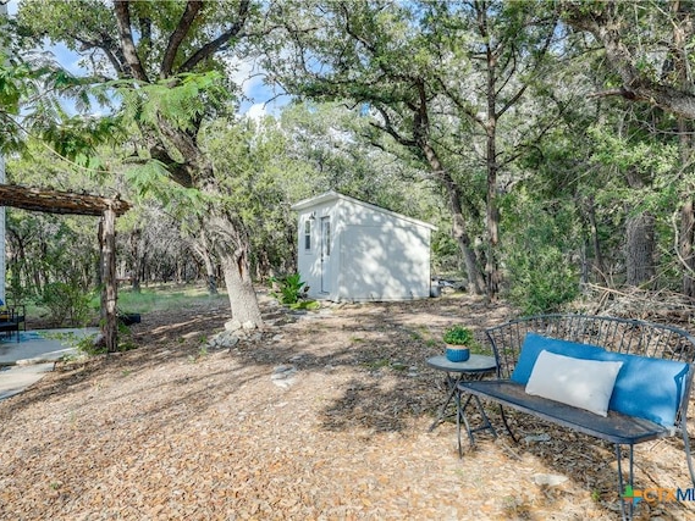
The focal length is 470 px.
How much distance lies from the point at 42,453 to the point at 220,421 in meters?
1.37

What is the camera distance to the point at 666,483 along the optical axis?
2.97 m

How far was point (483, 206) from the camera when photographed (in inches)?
675

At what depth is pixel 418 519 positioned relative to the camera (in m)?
2.61

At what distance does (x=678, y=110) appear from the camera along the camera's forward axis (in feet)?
17.3

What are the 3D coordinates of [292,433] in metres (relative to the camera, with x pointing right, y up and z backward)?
(-0.45, -1.40, -3.81)

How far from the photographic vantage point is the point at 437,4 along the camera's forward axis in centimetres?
1054

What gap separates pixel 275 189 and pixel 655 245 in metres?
12.2

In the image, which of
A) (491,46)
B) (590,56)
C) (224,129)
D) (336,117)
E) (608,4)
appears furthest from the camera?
(336,117)

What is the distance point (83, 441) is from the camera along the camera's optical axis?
385 centimetres

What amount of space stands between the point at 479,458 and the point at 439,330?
5.17 m

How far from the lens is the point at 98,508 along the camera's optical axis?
2.82 m

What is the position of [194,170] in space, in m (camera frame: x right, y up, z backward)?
(-2.57, 1.52, -7.90)

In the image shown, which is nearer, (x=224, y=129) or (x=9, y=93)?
(x=9, y=93)

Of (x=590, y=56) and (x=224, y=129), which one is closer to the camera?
(x=590, y=56)

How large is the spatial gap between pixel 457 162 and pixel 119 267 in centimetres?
1511

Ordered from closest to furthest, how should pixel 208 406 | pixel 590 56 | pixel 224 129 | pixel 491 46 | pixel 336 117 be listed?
1. pixel 208 406
2. pixel 590 56
3. pixel 491 46
4. pixel 224 129
5. pixel 336 117

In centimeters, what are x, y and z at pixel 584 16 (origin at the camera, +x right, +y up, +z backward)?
(304, 313, -616)

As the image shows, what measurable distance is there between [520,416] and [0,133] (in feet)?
18.8

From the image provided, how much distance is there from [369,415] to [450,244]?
17.7 m

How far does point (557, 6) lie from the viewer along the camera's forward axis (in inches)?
258

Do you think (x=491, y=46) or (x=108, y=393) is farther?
(x=491, y=46)

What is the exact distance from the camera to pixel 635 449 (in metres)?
3.45
